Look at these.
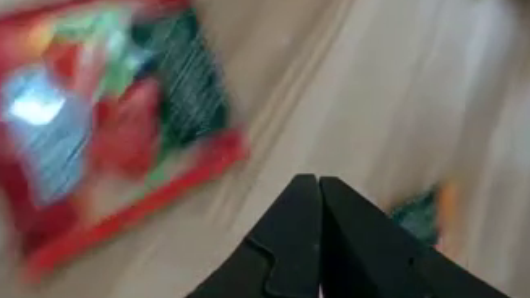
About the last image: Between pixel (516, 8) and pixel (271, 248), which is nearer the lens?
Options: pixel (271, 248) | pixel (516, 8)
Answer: pixel (271, 248)
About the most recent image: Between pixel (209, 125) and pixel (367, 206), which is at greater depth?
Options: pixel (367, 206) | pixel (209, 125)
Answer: pixel (209, 125)
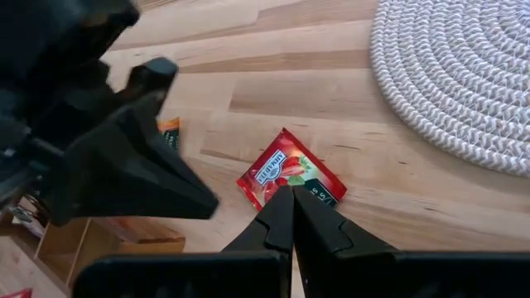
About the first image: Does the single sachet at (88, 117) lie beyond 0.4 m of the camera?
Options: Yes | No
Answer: No
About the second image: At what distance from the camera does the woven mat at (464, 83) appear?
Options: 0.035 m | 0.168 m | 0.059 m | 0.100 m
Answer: 0.168 m
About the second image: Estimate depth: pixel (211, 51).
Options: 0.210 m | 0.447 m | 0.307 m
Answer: 0.307 m
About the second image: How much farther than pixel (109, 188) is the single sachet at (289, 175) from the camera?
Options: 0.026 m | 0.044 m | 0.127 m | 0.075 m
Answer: 0.075 m
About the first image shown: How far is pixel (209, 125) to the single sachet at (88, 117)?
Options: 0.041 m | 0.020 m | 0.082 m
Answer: 0.041 m
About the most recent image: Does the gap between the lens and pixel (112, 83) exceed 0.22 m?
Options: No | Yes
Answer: Yes
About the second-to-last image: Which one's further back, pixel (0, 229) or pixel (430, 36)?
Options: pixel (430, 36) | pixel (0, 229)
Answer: pixel (430, 36)
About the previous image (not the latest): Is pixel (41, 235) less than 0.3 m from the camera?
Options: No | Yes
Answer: Yes
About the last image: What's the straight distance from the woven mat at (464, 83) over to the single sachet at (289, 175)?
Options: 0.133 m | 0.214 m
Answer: 0.133 m
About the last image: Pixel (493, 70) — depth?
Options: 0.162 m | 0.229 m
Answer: 0.162 m
